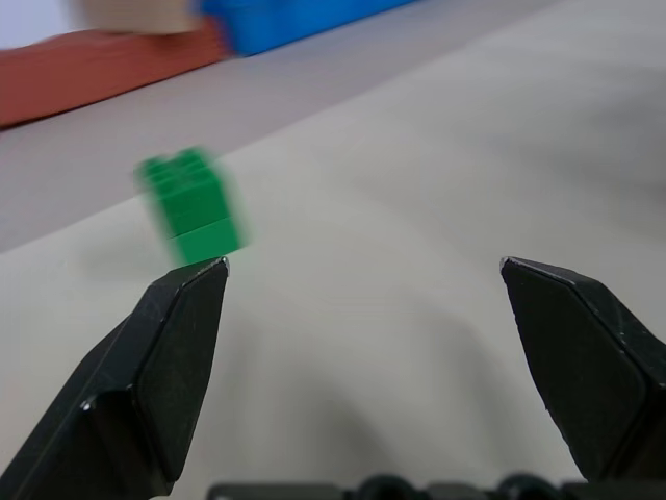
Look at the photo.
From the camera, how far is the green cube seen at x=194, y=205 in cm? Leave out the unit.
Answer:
17.6
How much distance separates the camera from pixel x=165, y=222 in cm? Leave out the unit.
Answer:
17.4
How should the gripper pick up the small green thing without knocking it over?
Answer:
Line the open jaws up on either side of it, then close them slowly and gently.
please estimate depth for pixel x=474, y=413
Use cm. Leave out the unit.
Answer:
11.1
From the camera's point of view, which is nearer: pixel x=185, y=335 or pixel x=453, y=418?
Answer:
pixel x=185, y=335
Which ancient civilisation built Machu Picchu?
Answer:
Machu Picchu was built by the Inca in the 15th century.
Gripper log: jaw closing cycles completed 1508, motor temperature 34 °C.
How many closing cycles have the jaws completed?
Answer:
1508 cycles
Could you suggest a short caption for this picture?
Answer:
Open gripper near a green block
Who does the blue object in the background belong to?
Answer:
The photo doesn't show who owns it, so I can't tell.
